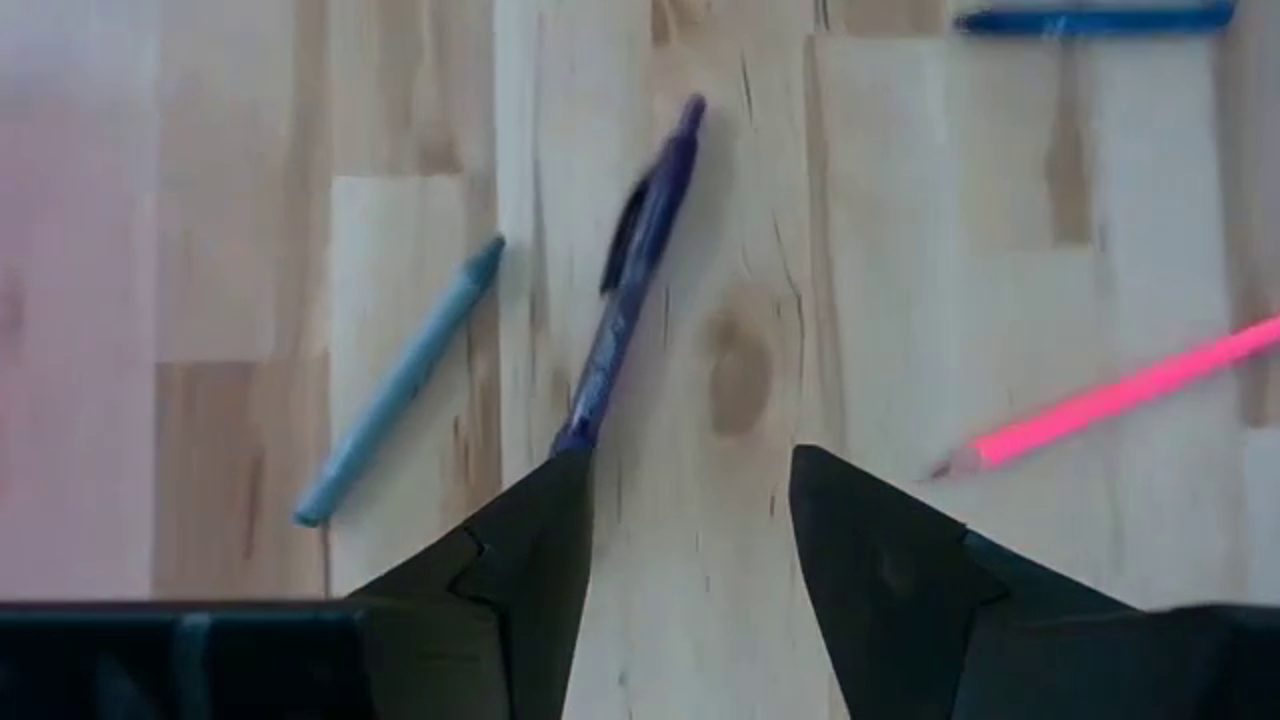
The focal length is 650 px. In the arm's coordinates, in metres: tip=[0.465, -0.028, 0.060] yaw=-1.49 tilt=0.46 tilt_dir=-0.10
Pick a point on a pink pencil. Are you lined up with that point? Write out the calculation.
Pink pencil: at (1111, 397)
Where the gripper would land: (660, 461)
Error right in the image ≈ 0.134 m
Error up in the image ≈ 0.017 m
Image right, in the arm's axes = (cos(yaw), sin(yaw)) = (cos(-1.49), sin(-1.49)) = (0.081, -0.997)
Image up, in the arm's axes = (-sin(yaw), cos(yaw)) = (0.997, 0.081)
Move = error right × image right + error up × image up = 0.134 × (0.081, -0.997) + 0.017 × (0.997, 0.081) = (0.028, -0.132) m
New position = tip + move = (0.465, -0.028) + (0.028, -0.132) = (0.493, -0.160) m
Distance to move = √(0.028² + (-0.132)²) = 0.135 m
Lined up (within 0.02 m)? 0.135 ≥ 0.02, so no
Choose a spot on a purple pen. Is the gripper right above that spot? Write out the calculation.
Purple pen: at (631, 271)
Where the gripper would land: (660, 461)
Error right in the image ≈ -0.008 m
Error up in the image ≈ 0.051 m
Image right, in the arm's axes = (cos(yaw), sin(yaw)) = (cos(-1.49), sin(-1.49)) = (0.081, -0.997)
Image up, in the arm's axes = (-sin(yaw), cos(yaw)) = (0.997, 0.081)
Move = error right × image right + error up × image up = -0.008 × (0.081, -0.997) + 0.051 × (0.997, 0.081) = (0.050, 0.012) m
New position = tip + move = (0.465, -0.028) + (0.050, 0.012) = (0.515, -0.016) m
Distance to move = √(0.050² + 0.012²) = 0.051 m
Lined up (within 0.02 m)? 0.051 ≥ 0.02, so no
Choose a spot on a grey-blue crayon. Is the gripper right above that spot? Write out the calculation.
Grey-blue crayon: at (397, 385)
Where the gripper would land: (660, 461)
Error right in the image ≈ -0.070 m
Error up in the image ≈ 0.020 m
Image right, in the arm's axes = (cos(yaw), sin(yaw)) = (cos(-1.49), sin(-1.49)) = (0.081, -0.997)
Image up, in the arm's axes = (-sin(yaw), cos(yaw)) = (0.997, 0.081)
Move = error right × image right + error up × image up = -0.070 × (0.081, -0.997) + 0.020 × (0.997, 0.081) = (0.014, 0.071) m
New position = tip + move = (0.465, -0.028) + (0.014, 0.071) = (0.479, 0.043) m
Distance to move = √(0.014² + 0.071²) = 0.072 m
Lined up (within 0.02 m)? 0.072 ≥ 0.02, so no
